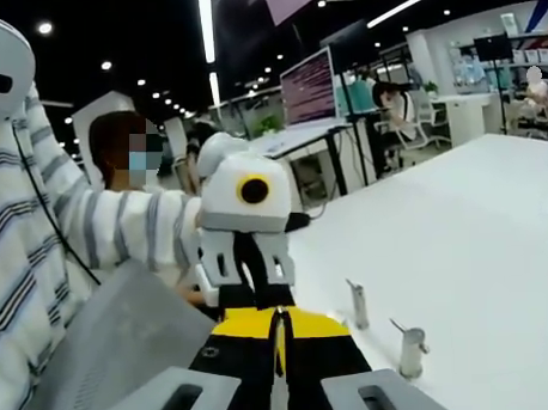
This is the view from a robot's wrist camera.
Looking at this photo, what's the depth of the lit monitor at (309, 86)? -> 79.7 centimetres
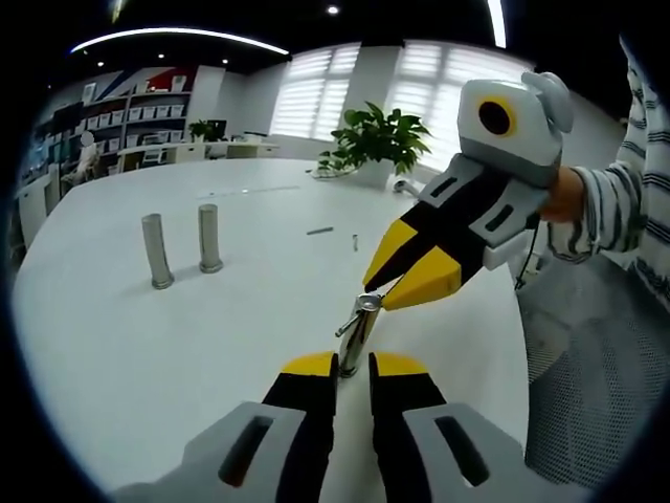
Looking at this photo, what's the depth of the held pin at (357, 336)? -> 12.0 centimetres
